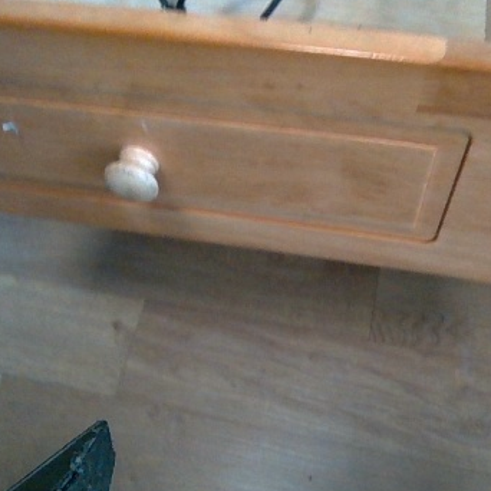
Prompt: Is the separation between the drawer at (260, 172) and the tool tip below 30 cm?
A: Yes B: No
Response: A

